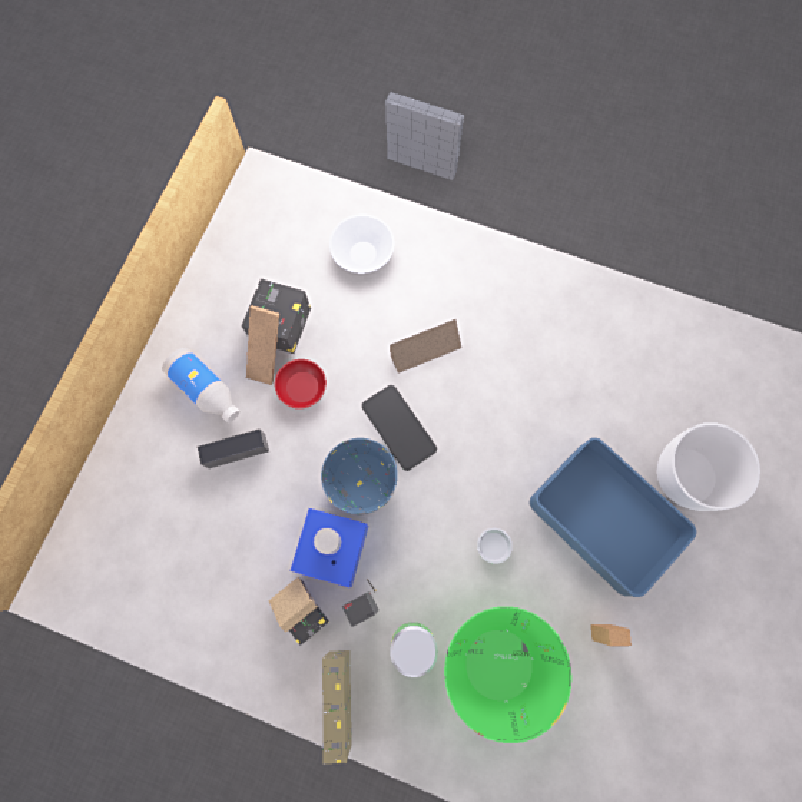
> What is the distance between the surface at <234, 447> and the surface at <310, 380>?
19.0 cm
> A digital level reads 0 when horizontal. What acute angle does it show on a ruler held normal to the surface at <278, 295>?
90°
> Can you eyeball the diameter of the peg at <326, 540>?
4.0 cm
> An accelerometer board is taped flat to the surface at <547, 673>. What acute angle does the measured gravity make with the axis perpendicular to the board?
63°
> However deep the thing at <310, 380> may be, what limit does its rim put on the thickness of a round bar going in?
9.0 cm
